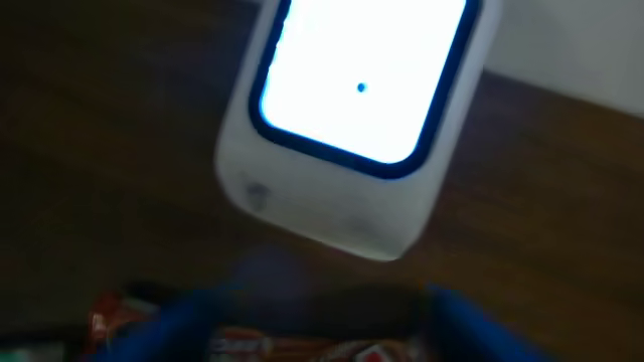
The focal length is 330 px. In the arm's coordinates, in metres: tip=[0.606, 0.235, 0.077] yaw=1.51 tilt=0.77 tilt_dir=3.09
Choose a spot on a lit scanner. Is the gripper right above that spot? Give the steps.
Lit scanner: pixel (363, 111)
Going straight down, the gripper lands at: (320, 298)
Gap right in the picture: about 0.017 m
Gap up in the picture: about 0.068 m
Picture right, in the arm's axes = (cos(yaw), sin(yaw)) = (cos(1.51), sin(1.51)) = (0.061, 0.998)
Picture up, in the arm's axes = (-sin(yaw), cos(yaw)) = (-0.998, 0.061)
Move = gap right * picture right + gap up * picture up = 0.017 * (0.061, 0.998) + 0.068 * (-0.998, 0.061) = (-0.067, 0.021) m
New position = tip + move = (0.606, 0.235) + (-0.067, 0.021) = (0.539, 0.256) m
Distance to move = sqrt((-0.067)^2 + 0.021^2) = 0.070 m
Lined up (within 0.02 m)? 0.070 >= 0.02, so no
